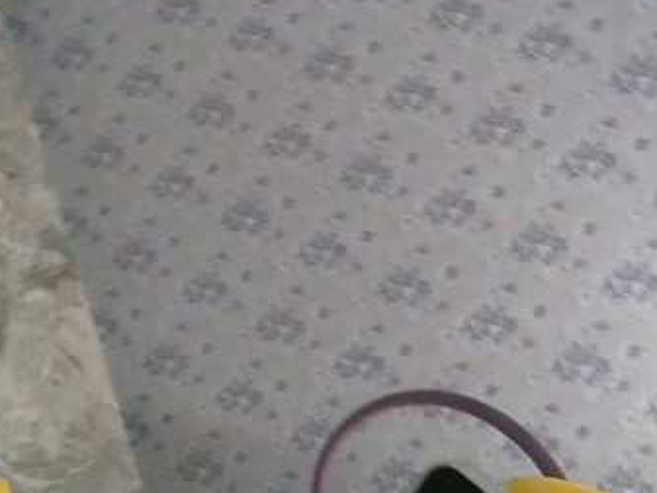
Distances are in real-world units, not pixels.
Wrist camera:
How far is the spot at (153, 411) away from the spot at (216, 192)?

9.5 inches

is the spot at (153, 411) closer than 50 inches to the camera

yes

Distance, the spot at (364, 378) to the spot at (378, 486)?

4.2 inches

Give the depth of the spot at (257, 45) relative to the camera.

30.6 inches

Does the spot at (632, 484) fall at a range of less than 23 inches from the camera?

no

